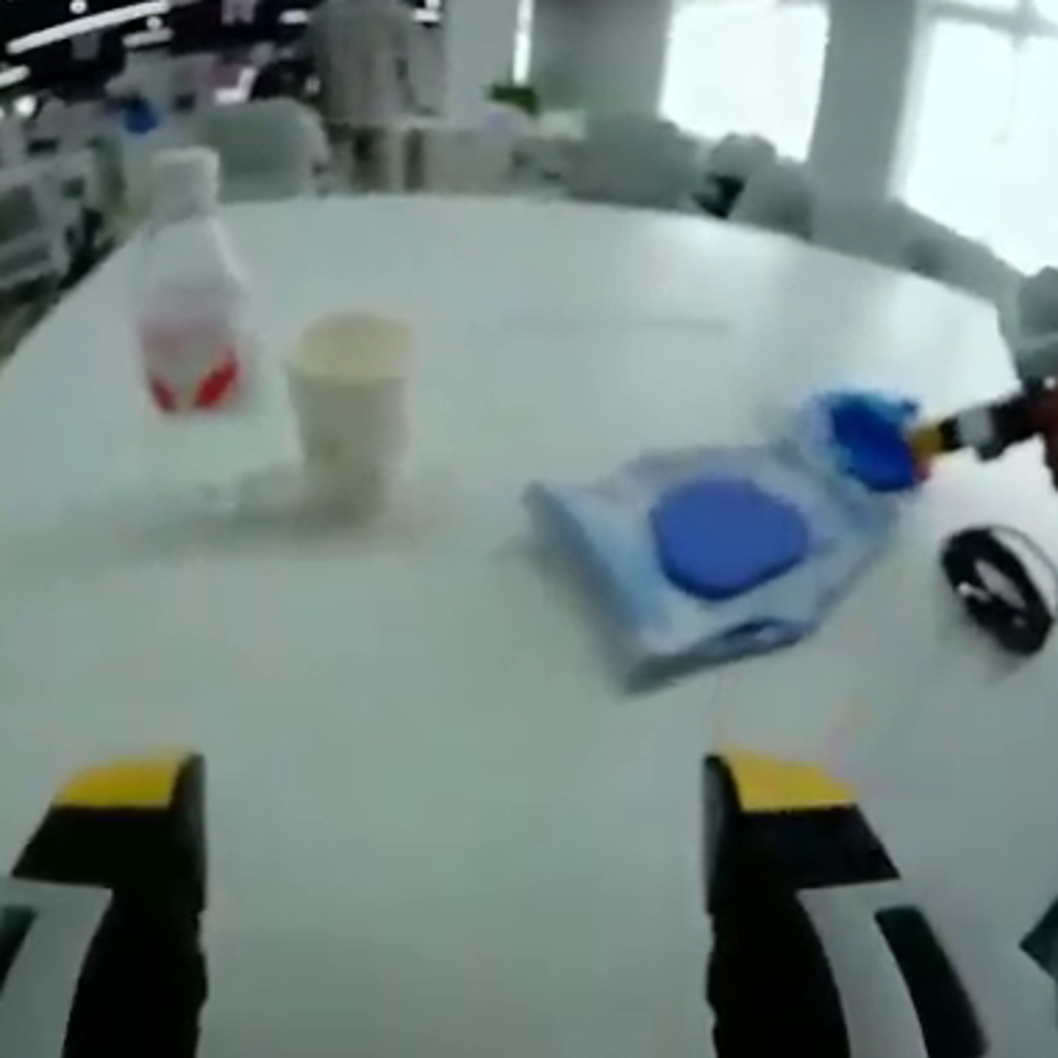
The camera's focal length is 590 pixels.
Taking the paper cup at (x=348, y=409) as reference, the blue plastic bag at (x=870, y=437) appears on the right side in the photo.
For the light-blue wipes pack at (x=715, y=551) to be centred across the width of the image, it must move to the left.
